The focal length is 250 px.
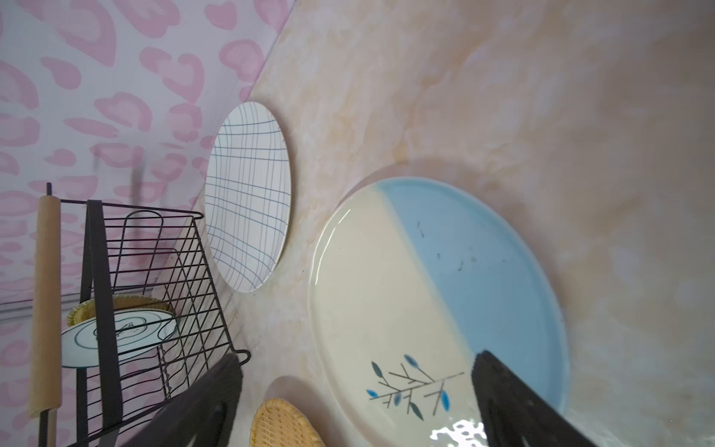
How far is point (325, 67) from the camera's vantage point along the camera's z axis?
268 mm

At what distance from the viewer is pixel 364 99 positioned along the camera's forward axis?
0.762ft

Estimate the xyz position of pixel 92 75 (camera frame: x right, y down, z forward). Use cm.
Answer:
(-33.1, -17.6, 31.4)

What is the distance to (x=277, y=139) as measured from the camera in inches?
12.17

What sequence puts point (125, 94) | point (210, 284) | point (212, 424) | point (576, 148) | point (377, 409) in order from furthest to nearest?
1. point (210, 284)
2. point (125, 94)
3. point (377, 409)
4. point (576, 148)
5. point (212, 424)

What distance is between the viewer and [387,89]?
0.704 feet

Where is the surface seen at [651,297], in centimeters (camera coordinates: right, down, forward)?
(14.2, 3.2, 12.0)

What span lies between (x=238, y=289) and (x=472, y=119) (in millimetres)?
353

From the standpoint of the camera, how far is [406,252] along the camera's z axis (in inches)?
7.94

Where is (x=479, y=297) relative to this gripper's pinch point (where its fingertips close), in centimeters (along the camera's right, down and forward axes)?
(8.3, -0.5, 7.3)

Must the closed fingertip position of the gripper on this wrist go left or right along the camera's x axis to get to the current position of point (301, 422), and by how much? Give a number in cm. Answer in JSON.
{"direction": "left", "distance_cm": 5.3}

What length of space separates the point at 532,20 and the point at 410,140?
0.09 metres

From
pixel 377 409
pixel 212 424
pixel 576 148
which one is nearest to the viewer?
pixel 212 424

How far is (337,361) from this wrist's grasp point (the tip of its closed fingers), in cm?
17.7

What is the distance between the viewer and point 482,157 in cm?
16.4

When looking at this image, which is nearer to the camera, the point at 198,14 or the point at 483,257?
the point at 483,257

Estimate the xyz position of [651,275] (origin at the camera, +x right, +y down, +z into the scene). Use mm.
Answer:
(142, 23, 120)

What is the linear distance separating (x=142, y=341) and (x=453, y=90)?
748 millimetres

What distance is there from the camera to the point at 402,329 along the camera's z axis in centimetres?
20.6

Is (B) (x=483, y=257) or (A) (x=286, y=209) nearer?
(B) (x=483, y=257)

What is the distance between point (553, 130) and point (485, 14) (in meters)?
0.09

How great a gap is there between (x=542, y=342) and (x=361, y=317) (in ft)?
0.45

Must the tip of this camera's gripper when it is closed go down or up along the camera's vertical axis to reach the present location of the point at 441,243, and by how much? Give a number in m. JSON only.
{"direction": "up", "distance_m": 0.038}

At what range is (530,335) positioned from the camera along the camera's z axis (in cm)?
14.7

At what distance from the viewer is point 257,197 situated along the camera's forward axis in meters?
0.35

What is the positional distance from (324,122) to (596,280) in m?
0.25

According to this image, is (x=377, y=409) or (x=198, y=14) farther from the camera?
(x=198, y=14)
